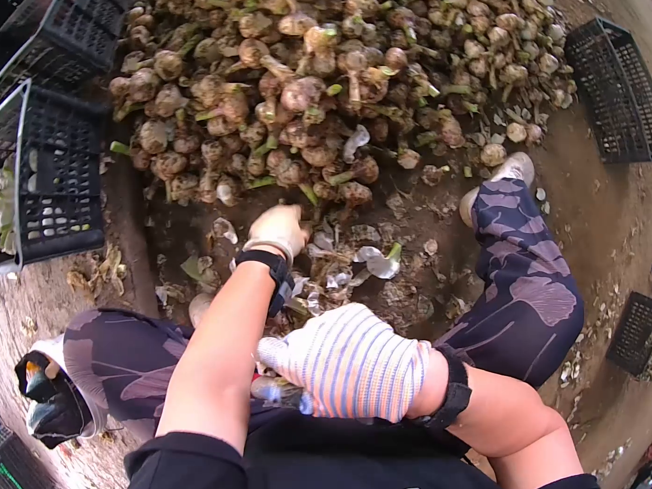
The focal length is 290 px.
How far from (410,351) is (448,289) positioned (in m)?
0.451

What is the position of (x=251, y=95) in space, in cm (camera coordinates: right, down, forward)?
(-12.6, -25.4, 43.3)

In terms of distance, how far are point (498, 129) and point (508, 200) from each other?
239 millimetres

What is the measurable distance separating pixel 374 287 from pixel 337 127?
0.318m

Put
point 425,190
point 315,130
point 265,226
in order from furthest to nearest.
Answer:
point 425,190 → point 315,130 → point 265,226

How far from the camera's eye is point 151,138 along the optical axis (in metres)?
0.405

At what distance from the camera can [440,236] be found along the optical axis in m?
0.575

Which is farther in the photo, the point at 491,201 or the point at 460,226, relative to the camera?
the point at 460,226

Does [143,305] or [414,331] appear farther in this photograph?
[414,331]

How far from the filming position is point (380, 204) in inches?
22.10

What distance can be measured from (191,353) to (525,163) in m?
0.704

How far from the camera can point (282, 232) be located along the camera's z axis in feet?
1.266

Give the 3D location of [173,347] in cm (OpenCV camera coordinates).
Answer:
(-19.2, 12.7, 30.8)

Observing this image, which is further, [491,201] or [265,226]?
[491,201]

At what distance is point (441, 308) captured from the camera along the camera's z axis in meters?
0.593

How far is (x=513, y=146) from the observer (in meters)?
0.579

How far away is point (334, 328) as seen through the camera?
19.5cm

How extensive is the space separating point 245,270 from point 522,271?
33.1 cm

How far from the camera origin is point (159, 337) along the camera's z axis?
1.021 feet

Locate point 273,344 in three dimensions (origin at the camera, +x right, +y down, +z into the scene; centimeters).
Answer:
(-3.9, 7.3, 20.0)

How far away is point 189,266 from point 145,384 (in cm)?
33.5

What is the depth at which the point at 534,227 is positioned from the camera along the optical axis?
33.1cm

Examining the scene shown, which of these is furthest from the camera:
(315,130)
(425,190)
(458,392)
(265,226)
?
(425,190)
